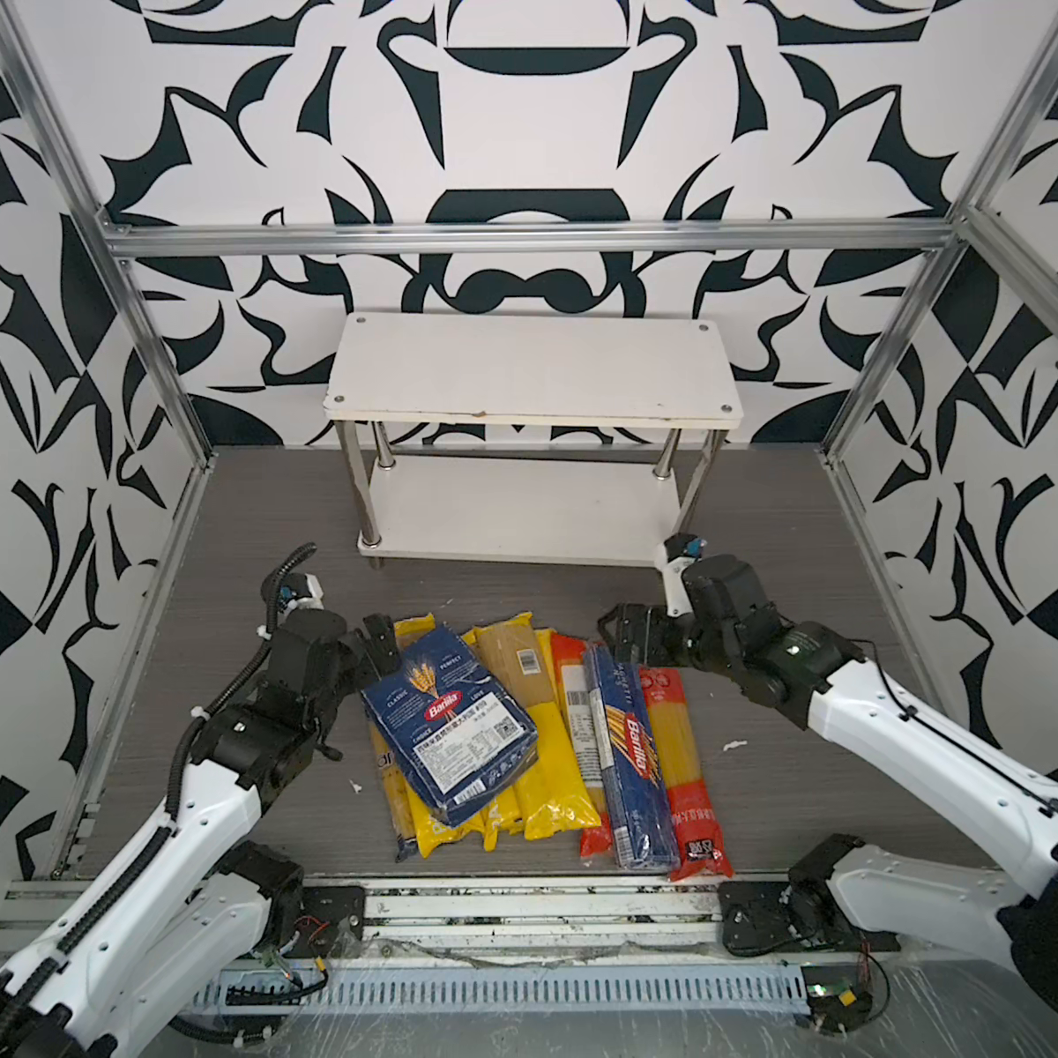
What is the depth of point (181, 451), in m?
1.239
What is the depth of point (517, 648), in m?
0.925
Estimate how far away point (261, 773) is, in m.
0.537
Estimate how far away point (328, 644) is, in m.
0.605
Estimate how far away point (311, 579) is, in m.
0.745
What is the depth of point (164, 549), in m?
1.158
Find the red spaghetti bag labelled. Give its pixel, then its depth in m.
(577, 660), 0.918 m
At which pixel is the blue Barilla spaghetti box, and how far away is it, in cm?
(636, 771), 80.4 cm
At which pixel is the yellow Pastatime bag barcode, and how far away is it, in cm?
(558, 797), 77.8 cm
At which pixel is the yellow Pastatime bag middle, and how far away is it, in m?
(507, 813), 0.790 m
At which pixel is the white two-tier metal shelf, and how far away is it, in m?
(564, 440), 1.269 m
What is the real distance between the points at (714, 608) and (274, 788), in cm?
42.6
